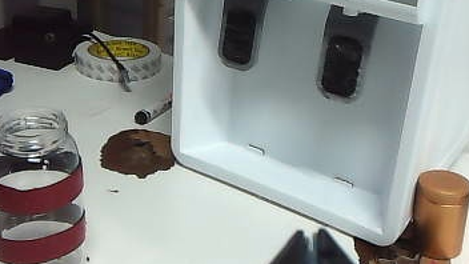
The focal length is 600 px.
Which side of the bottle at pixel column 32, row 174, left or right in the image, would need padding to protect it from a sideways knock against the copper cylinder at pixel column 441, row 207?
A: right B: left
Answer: A
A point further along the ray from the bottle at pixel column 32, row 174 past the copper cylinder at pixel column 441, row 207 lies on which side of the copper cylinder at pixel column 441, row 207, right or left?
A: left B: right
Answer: B
